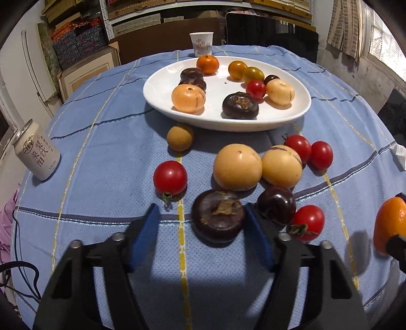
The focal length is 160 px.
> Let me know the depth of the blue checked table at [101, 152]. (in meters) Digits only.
0.177
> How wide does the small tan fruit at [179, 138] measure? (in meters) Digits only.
0.027
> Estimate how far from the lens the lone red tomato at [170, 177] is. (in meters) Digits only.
0.121
